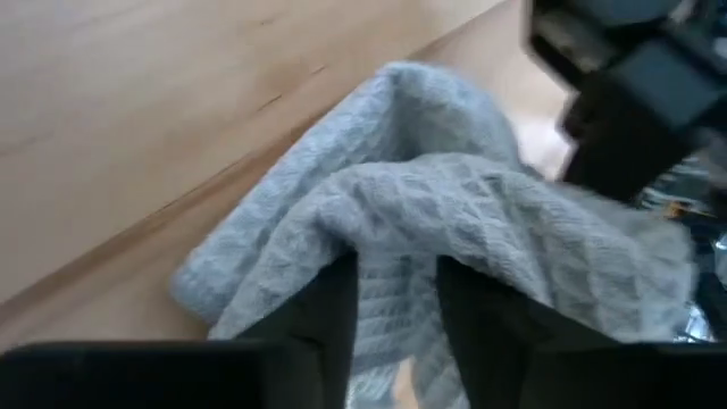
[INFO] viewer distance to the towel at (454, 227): 8.2 centimeters
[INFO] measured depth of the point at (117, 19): 6.6 centimeters
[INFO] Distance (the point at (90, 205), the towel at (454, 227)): 7.5 centimeters
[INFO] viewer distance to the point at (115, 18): 6.5 centimeters
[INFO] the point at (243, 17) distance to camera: 8.2 centimeters
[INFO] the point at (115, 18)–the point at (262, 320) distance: 6.0 centimeters
